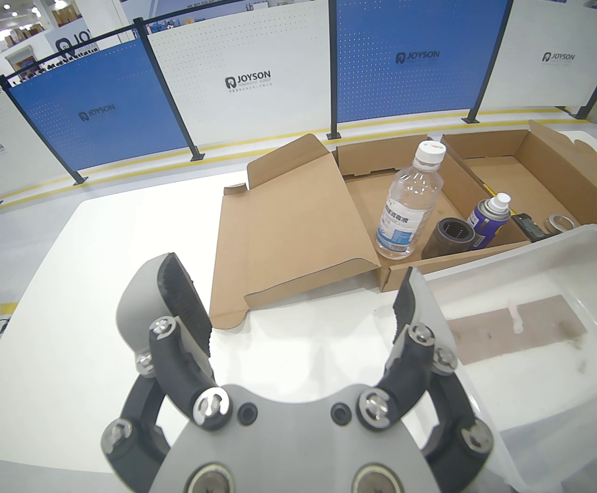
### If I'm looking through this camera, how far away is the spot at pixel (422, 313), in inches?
3.7 inches

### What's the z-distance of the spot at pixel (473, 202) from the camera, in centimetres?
38.2 centimetres

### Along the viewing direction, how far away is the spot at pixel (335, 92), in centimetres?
200.3 centimetres

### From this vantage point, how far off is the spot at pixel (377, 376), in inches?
11.0 inches

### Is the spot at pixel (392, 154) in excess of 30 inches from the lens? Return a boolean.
false

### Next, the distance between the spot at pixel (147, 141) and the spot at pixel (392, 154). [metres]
2.641 metres

